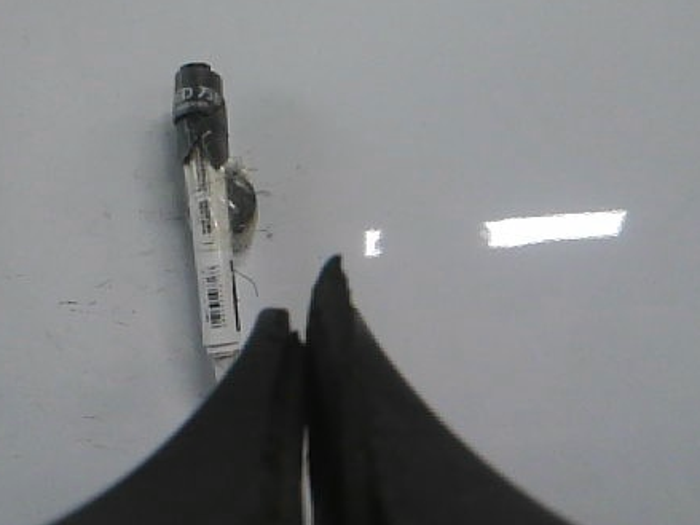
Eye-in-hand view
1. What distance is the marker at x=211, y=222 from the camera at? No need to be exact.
about 30 cm
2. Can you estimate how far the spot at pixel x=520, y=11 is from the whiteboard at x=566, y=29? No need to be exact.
about 2 cm
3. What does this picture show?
A marker with a dark cap and a white barcode label is fixed to a glossy white surface, with dark gripper fingers in front of it.
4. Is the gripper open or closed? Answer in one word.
Closed
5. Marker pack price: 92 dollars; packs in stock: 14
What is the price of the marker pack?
The marker pack costs 92 dollars.
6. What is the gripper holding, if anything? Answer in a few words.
Nothing, it's empty.
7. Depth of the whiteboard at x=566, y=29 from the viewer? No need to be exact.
about 35 cm
